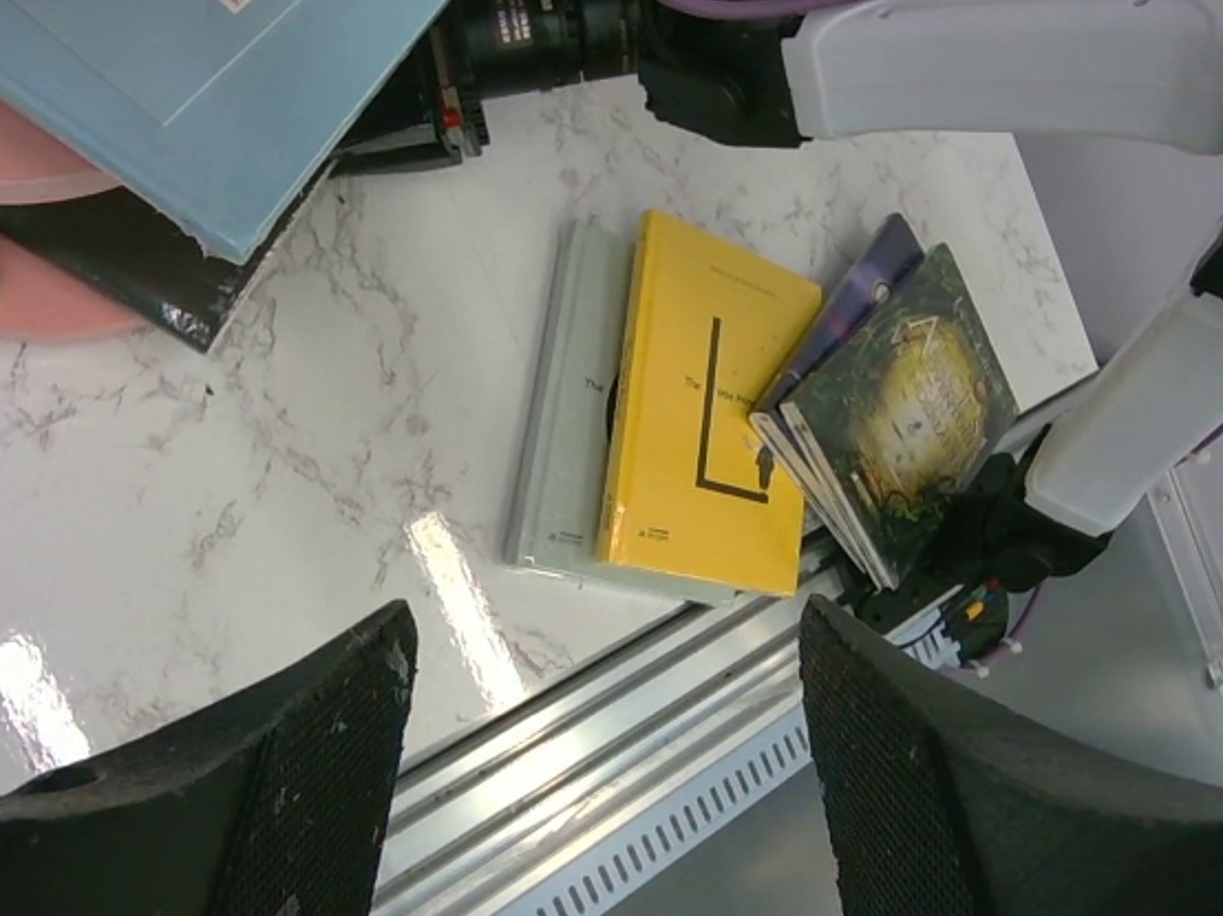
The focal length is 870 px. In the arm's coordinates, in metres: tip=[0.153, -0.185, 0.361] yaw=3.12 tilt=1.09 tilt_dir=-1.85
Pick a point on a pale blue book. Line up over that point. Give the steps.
Pale blue book: pixel (206, 89)
Going straight down, the gripper lands at: (326, 631)
Gap right in the image ≈ -0.071 m
Gap up in the image ≈ 0.151 m
Image right, in the arm's axes = (cos(yaw), sin(yaw)) = (cos(3.12), sin(3.12)) = (-1.000, 0.022)
Image up, in the arm's axes = (-sin(yaw), cos(yaw)) = (-0.022, -1.000)
Move = gap right × image right + gap up × image up = -0.071 × (-1.000, 0.022) + 0.151 × (-0.022, -1.000) = (0.068, -0.153) m
Goal = tip + move = (0.153, -0.185) + (0.068, -0.153) = (0.221, -0.338) m
Length of the move = √(0.068² + (-0.153)²) = 0.167 m
Lined up before the move (within 0.02 m)? 0.167 ≥ 0.02, so no
